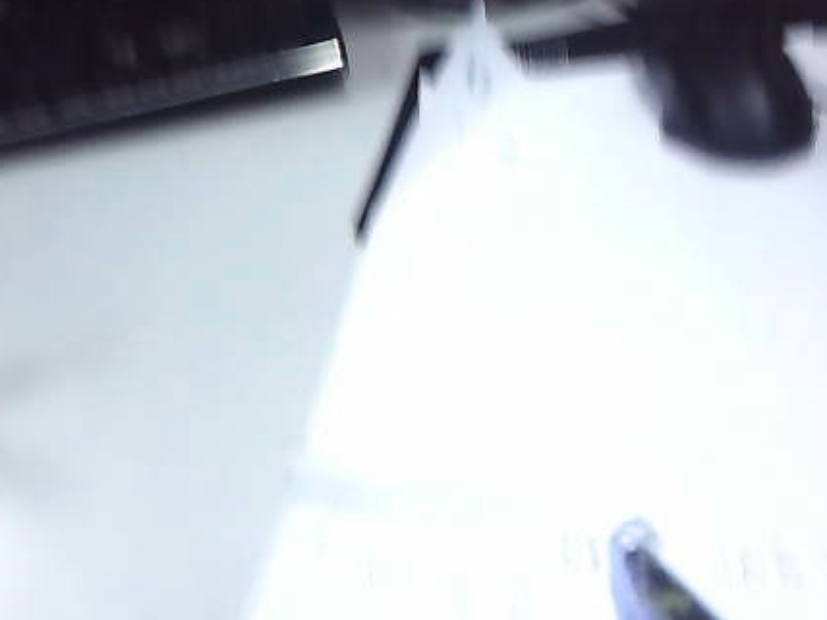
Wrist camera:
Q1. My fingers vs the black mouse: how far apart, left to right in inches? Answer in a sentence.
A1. The lateral shift required before the jaws line up with the black mouse is 7 in to the right.

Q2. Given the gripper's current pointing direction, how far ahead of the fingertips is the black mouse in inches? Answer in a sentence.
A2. The forward distance from the fingertips along the approach axis to the black mouse is 12 in.

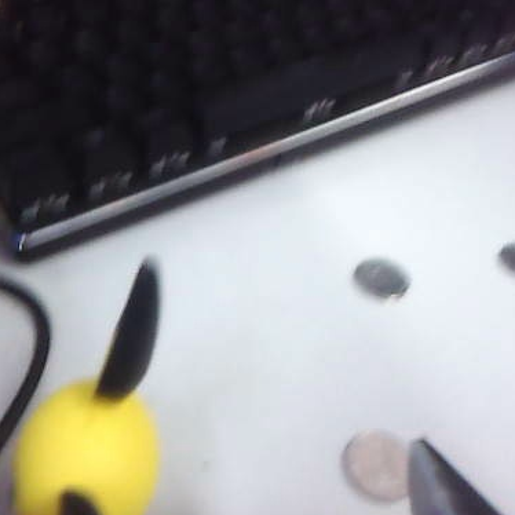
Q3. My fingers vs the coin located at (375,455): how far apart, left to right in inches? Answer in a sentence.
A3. The lateral shift required before the jaws line up with the coin located at (375,455) is 2 in to the right.

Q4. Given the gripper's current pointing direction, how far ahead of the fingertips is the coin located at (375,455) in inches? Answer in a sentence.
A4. The forward distance from the fingertips along the approach axis to the coin located at (375,455) is 2 in.

